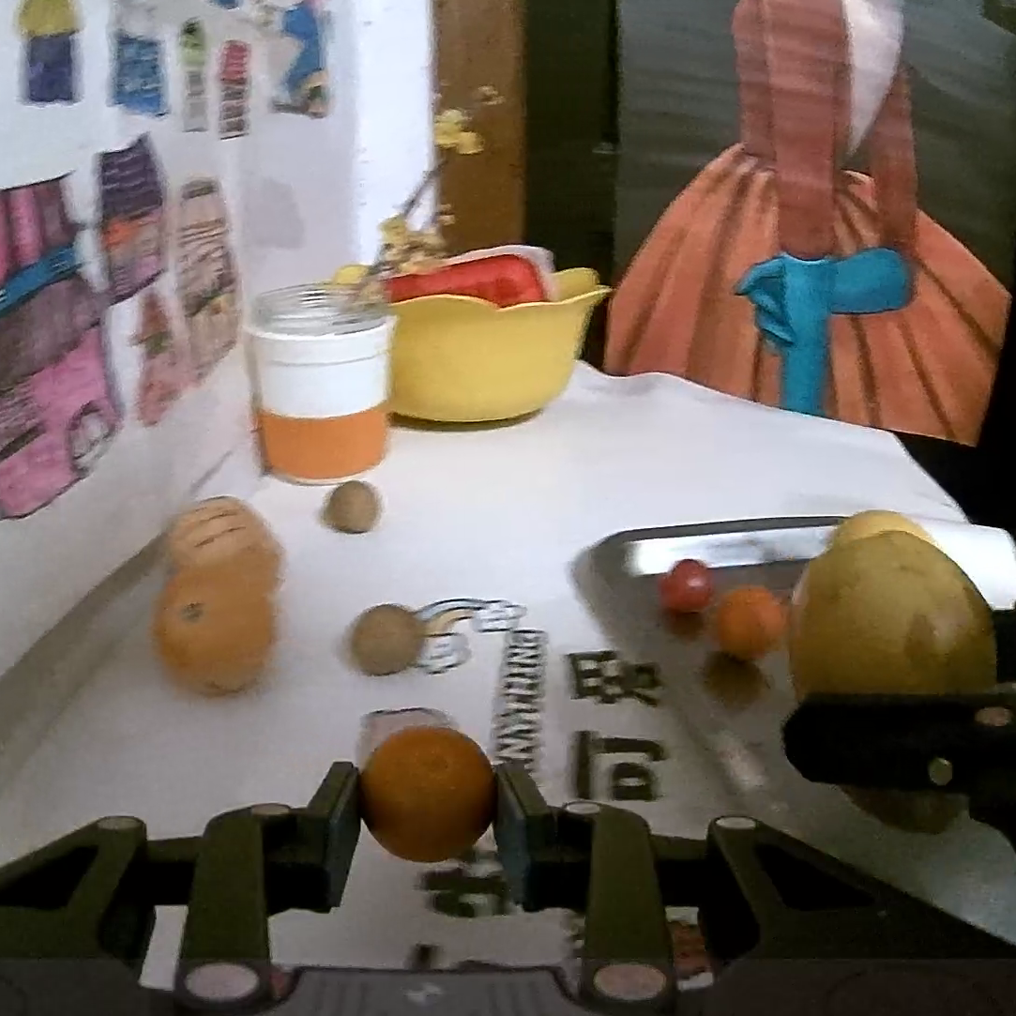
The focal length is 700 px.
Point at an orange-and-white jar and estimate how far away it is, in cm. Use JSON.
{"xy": [317, 343], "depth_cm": 35.2}
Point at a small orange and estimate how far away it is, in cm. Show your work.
Position in the image: (427, 783)
Edge pixels: (427, 726), (427, 862)
Size in pixels = 862 - 726 = 136 px
Real size: about 3.0 cm
Distance from the camera = focal length * real size / size in pixels = 700 * 3.0 / 136 = 15.4 cm
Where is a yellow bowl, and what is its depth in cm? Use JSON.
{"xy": [468, 360], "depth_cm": 42.4}
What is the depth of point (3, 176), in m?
0.155
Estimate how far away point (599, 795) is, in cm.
21.3
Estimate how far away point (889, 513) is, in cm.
26.5
